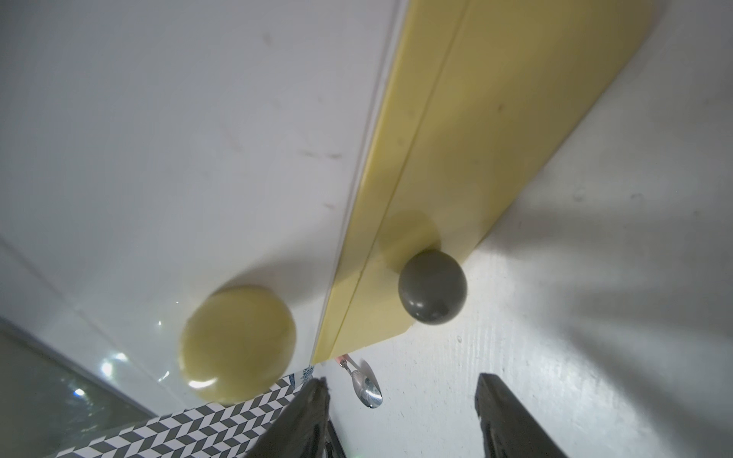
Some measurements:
(1) Which way is the yellow bottom drawer @ (x=495, y=118) from the fingertips, left or right, and how far? Use centimetres. A rough figure will do. Spell it out.
Solution: Three centimetres right
(2) Say the move that gets the fingers lined up with the grey knob @ (x=431, y=287). Use centimetres. A rough figure will do. Spell it out.
Solution: Two centimetres right, three centimetres up
(3) In the tool frame, what's the up-or-down component of the offset to the yellow bottom drawer @ (x=495, y=118) from the tool axis? Use centimetres. A rough figure will do. Spell it out.
Solution: Eight centimetres up
